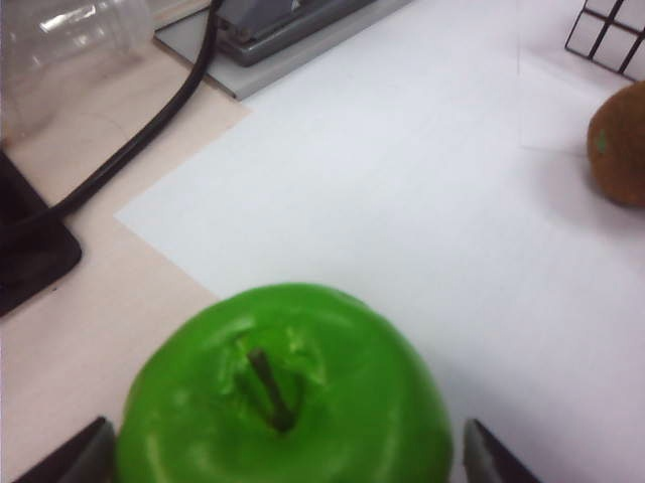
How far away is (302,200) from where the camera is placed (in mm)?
217

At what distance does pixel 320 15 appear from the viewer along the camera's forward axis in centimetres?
28.7

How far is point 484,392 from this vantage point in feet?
0.539

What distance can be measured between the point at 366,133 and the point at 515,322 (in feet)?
0.401

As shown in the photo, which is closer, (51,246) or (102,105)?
(51,246)

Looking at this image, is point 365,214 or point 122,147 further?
point 122,147

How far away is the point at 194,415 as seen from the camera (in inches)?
3.79

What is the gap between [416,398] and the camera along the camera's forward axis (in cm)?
10.2

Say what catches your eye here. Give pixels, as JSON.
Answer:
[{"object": "black cable", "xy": [131, 147]}]

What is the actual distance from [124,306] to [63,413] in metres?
0.043

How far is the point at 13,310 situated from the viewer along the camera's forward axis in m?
0.185

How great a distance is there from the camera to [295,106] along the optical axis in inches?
10.12

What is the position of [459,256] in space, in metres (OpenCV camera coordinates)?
(0.055, 0.006, 0.198)

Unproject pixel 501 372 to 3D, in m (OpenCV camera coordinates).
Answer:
(0.062, 0.048, 0.168)

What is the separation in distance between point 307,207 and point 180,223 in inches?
2.30

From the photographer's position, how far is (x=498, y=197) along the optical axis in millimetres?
217

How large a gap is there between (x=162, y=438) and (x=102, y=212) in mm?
149

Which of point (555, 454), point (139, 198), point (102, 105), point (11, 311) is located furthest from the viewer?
point (102, 105)
